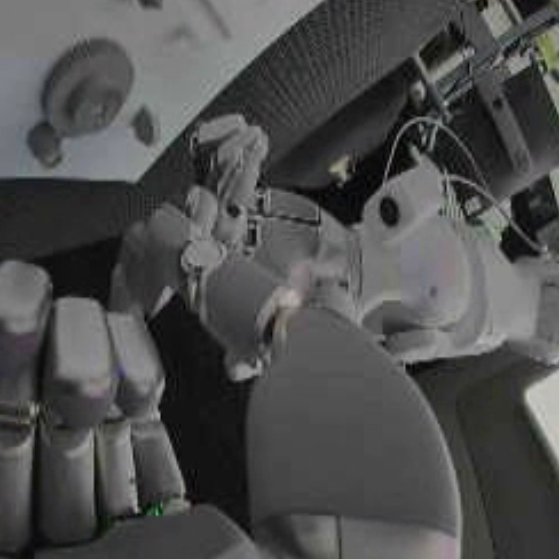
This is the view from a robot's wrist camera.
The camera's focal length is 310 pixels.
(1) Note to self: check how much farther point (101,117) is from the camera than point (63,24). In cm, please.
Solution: about 5 cm
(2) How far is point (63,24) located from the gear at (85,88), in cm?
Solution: about 3 cm
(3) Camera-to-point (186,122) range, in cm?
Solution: about 29 cm
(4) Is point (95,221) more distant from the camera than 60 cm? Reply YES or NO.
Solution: NO
